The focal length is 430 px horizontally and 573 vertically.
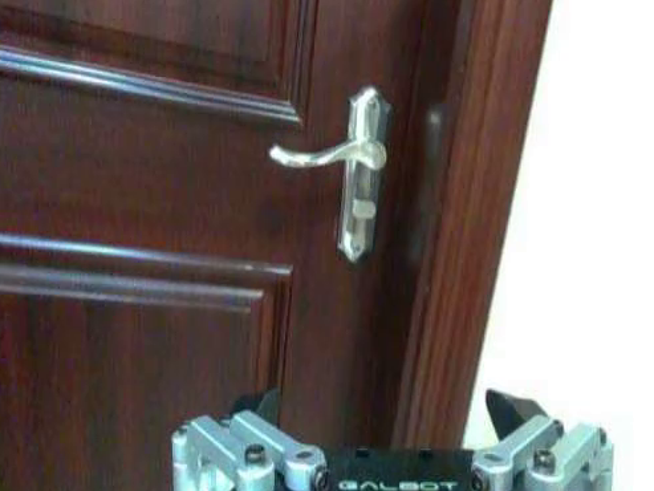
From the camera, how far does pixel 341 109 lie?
20.34 inches

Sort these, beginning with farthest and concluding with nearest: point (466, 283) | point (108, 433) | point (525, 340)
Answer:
point (108, 433) > point (525, 340) > point (466, 283)

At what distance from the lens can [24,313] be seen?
54.2 centimetres

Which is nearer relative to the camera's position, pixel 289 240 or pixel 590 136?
pixel 590 136

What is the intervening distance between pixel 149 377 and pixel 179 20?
0.328 metres

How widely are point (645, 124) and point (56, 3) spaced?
0.634m

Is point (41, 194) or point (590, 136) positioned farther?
point (41, 194)

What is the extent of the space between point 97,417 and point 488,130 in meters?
0.544

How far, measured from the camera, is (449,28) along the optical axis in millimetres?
439

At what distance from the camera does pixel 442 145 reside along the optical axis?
43.6 centimetres

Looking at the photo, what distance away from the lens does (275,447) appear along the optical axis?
0.154 metres

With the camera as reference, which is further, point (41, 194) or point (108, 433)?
point (108, 433)

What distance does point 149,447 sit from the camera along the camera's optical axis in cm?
59.7

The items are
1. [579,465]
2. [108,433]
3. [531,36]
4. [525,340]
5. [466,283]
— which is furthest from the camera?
[108,433]

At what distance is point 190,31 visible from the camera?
0.483 metres

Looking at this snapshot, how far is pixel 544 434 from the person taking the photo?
147 mm

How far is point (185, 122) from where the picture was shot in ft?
1.656

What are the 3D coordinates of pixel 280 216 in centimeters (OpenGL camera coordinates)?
(-5.5, 2.6, -54.0)

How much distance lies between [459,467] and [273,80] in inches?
16.63

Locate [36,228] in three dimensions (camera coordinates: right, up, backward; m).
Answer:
(-0.327, 0.014, -0.519)

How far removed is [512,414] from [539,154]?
34.9cm

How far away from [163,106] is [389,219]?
27.7 centimetres

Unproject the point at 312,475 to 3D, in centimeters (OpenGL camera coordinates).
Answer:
(-0.4, -5.6, -14.2)
